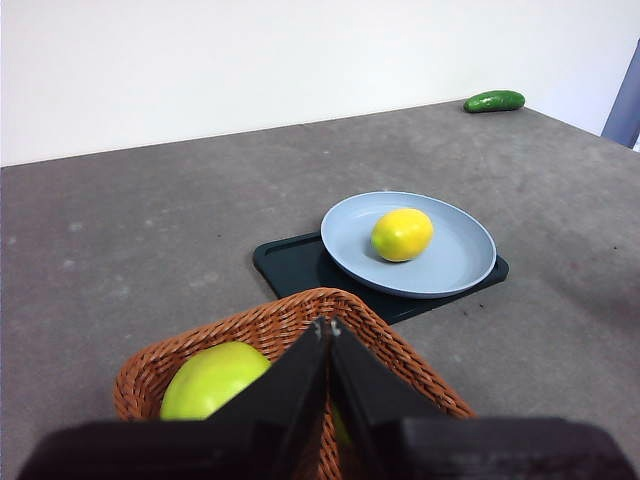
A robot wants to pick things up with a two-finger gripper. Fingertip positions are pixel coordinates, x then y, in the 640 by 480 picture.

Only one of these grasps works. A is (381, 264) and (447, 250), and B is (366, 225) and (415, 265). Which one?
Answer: B

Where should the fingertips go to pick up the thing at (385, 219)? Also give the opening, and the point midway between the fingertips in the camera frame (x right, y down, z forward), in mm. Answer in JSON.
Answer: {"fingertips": [[371, 250], [437, 239]], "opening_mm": 86, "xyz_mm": [88, 5, 514]}

